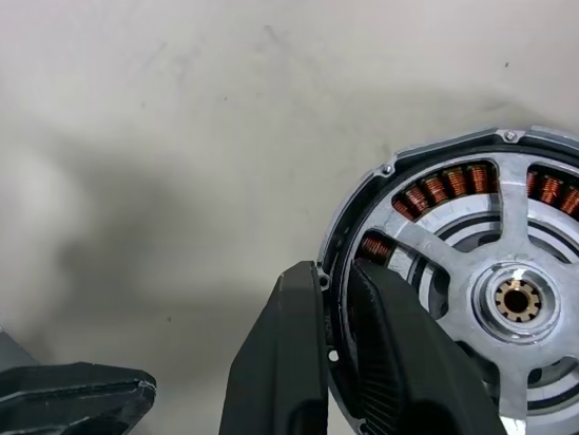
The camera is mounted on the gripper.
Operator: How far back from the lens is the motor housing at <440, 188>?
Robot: 3.8 inches
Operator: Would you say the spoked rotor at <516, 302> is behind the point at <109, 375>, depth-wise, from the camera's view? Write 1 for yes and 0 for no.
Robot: 0
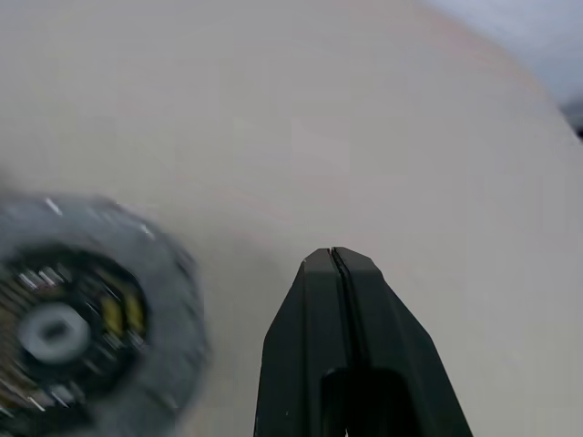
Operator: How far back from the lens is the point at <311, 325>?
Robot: 2.5 inches
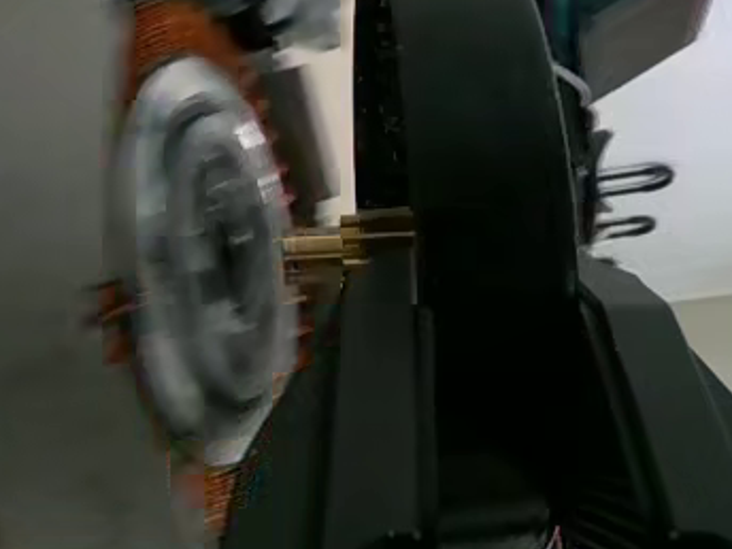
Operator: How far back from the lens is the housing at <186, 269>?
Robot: 4.3 inches
